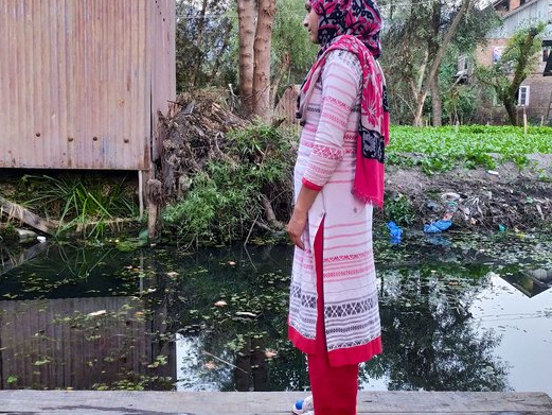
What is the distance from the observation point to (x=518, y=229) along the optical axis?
24.4 ft

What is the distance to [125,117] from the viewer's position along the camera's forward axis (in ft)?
21.7

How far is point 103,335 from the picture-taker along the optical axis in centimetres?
392

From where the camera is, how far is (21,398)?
8.58 ft

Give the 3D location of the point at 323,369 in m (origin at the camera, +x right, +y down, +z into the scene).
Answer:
(0.17, 0.58, 2.19)

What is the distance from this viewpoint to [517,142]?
1267 centimetres

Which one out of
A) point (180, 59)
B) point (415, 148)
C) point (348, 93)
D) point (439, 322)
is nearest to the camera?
point (348, 93)

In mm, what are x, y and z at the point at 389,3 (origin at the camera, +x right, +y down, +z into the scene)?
(4117, -7389, 21534)

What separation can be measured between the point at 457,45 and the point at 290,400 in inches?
871

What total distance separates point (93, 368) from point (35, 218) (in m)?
3.57

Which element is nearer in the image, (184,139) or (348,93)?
(348,93)

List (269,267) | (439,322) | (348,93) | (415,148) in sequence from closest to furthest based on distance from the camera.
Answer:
(348,93)
(439,322)
(269,267)
(415,148)

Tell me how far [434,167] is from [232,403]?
6.51m

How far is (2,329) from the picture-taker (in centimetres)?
400

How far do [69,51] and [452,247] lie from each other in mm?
4647

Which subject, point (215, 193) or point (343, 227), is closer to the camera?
point (343, 227)

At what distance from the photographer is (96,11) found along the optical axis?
6.46 meters

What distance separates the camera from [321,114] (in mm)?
2112

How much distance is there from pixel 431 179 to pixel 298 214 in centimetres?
637

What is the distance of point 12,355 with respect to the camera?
3607 millimetres

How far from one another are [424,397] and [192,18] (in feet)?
50.1

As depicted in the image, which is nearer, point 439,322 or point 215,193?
point 439,322

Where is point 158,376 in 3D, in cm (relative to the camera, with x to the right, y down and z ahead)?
(-65, 92, 339)
